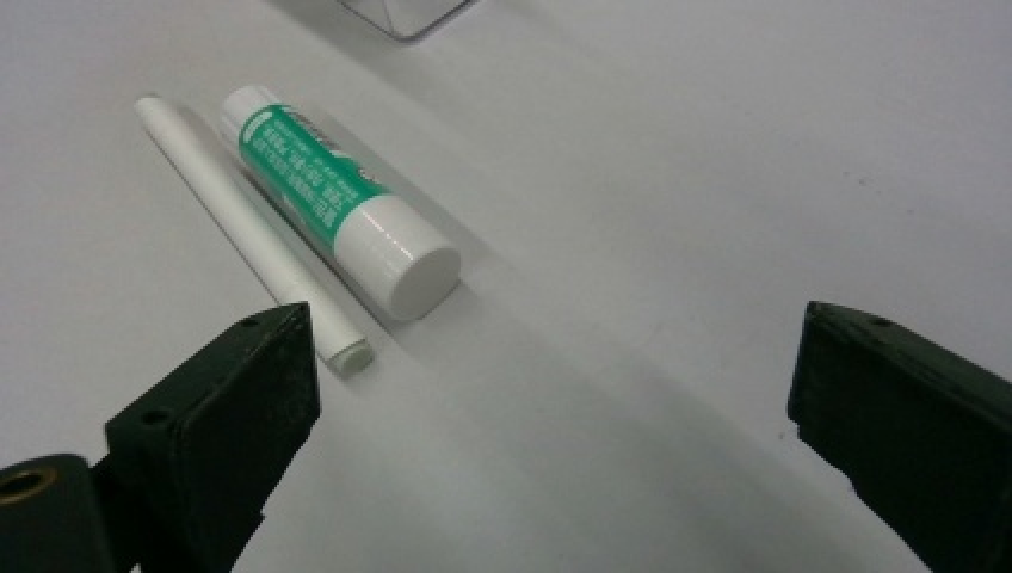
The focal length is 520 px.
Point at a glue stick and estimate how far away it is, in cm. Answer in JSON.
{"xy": [392, 251], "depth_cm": 13.4}
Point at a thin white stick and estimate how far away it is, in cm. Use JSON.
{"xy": [285, 278], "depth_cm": 15.1}
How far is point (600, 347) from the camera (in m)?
0.141
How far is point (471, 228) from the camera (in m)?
0.163
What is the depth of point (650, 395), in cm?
13.4
